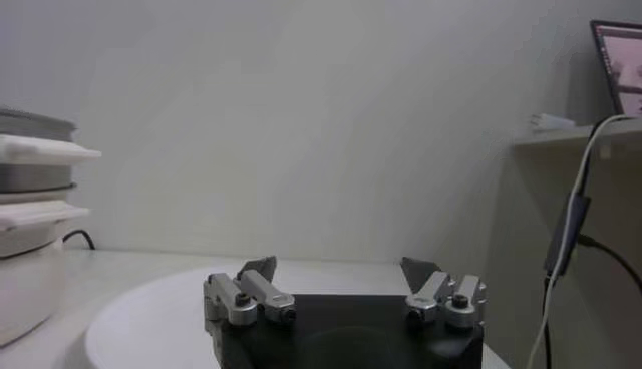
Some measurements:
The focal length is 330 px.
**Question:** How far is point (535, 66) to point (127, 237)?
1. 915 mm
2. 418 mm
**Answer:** 1

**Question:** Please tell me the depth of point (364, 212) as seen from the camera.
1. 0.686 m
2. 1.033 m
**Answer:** 1

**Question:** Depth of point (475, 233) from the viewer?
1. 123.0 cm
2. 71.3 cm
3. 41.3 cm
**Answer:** 2

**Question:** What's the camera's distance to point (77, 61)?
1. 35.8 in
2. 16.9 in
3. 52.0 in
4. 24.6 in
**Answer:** 4

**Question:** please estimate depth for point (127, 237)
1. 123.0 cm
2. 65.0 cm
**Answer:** 2

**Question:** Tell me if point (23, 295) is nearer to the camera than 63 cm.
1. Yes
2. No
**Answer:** 1

